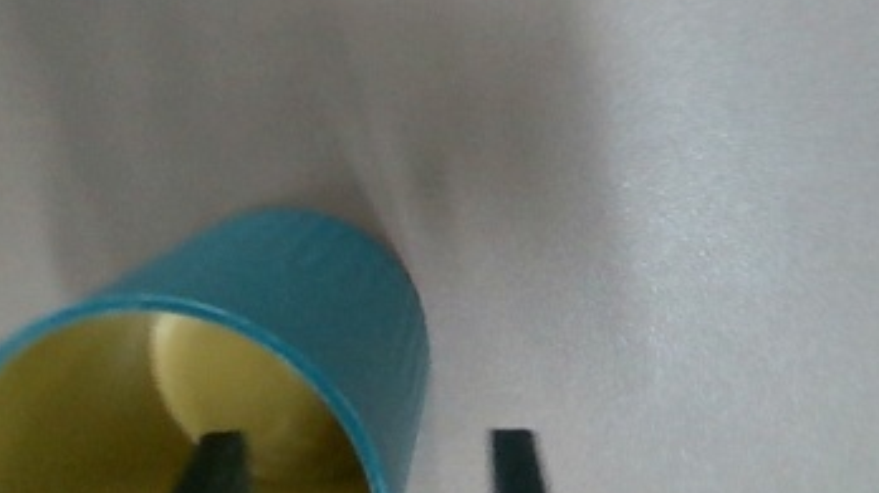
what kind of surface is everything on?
it's a plain, pale grey surface with a slight sheen.
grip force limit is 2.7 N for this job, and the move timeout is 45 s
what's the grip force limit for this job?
2.7 N
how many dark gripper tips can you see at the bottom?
there are two dark gripper tips.
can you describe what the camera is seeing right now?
a cup that's blue on the outside and yellow on the inside sits at the lower left, with its open end facing the camera. two dark gripper tips poke in from the bottom edge, one of them in front of the cup's opening. the rest is a plain pale grey surface with soft shadows and a shiny patch on the right.
How big is the sideways gap from the hand to the cup at (66, 446), and which way? Tell me briefly.
6.5 cm left, more or less.
